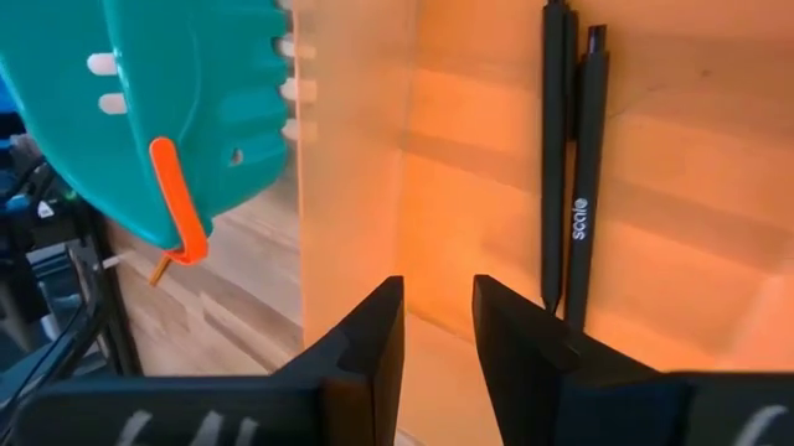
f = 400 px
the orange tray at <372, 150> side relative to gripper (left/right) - Left
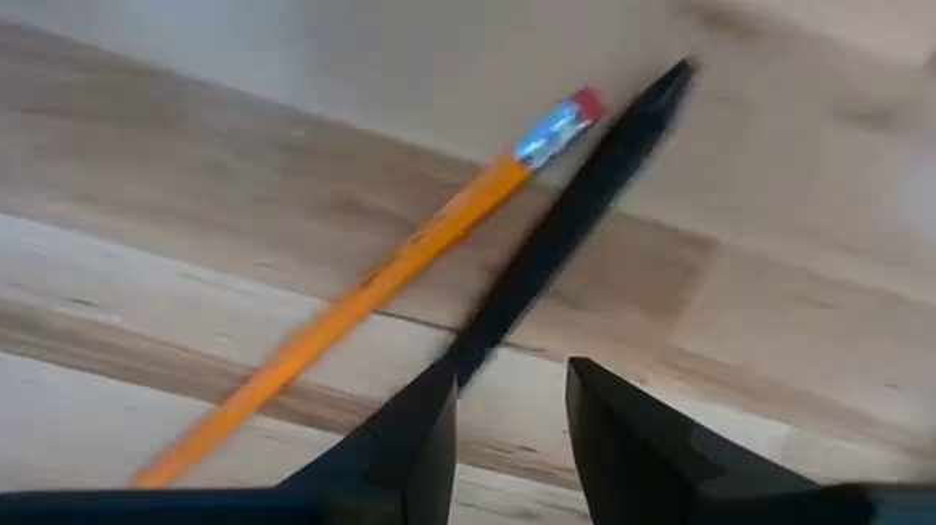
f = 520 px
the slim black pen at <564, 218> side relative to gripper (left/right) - Right
